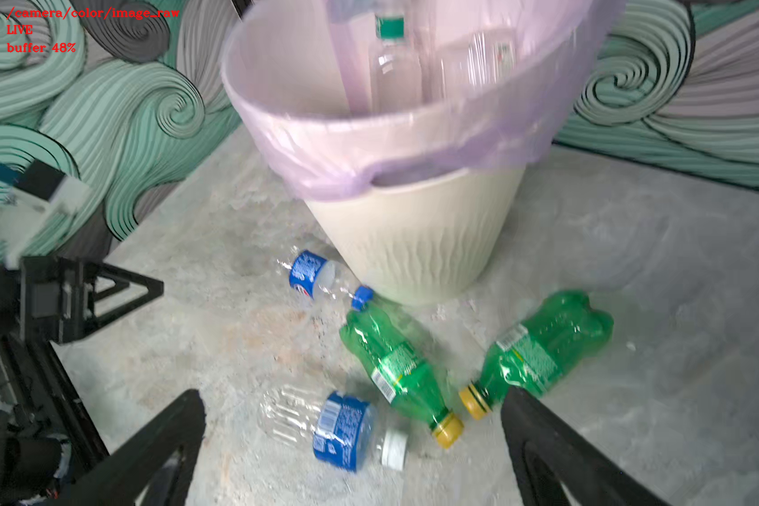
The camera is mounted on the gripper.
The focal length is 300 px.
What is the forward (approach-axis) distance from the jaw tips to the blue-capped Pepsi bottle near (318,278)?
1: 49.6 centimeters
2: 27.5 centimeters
2

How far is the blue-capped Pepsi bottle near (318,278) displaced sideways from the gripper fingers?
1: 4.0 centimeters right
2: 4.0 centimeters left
2

